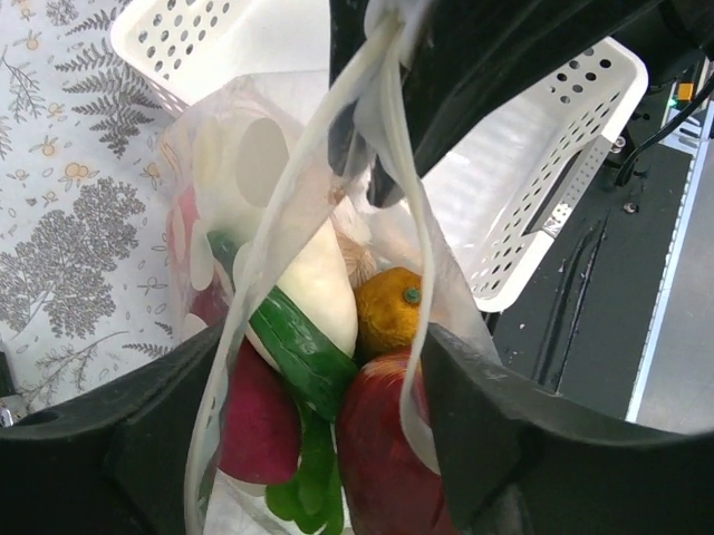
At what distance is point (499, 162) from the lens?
39.4cm

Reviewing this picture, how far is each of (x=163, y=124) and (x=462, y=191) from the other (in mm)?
239

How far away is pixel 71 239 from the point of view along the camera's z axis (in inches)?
13.39

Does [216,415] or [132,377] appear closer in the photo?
[132,377]

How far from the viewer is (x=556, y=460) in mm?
64

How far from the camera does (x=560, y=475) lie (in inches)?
2.45

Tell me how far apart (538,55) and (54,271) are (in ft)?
1.155

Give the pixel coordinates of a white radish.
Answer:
(316,278)

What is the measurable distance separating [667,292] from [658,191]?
8.4 cm

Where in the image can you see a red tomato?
[382, 446]

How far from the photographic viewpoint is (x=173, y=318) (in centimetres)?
34.2

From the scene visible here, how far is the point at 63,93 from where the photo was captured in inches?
14.02

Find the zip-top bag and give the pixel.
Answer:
(205, 166)

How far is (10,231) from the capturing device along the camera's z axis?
0.335 metres

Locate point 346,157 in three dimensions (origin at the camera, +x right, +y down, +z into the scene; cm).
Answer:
(-0.2, -2.4, 10.6)

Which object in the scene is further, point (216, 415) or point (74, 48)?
point (74, 48)

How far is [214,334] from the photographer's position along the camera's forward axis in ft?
0.419

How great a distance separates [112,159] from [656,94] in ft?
1.467

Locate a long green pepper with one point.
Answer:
[300, 357]

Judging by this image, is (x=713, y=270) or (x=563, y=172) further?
(x=713, y=270)

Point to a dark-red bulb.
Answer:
(254,418)

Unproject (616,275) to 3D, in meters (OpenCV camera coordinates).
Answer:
(0.206, 0.007, 0.391)
